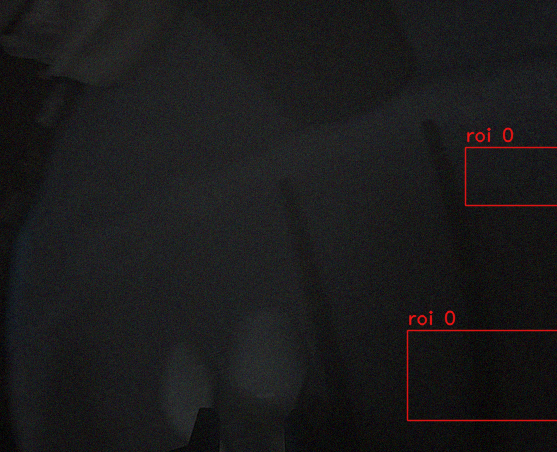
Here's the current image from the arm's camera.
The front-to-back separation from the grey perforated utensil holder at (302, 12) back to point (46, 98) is 41.7 cm.
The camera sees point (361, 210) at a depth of 13.6 cm.
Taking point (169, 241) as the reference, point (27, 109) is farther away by 30.7 cm.
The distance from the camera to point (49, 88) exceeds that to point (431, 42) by 39.7 cm.
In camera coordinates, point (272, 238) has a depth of 15.4 cm.
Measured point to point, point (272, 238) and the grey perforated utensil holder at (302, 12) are 9.2 cm apart.
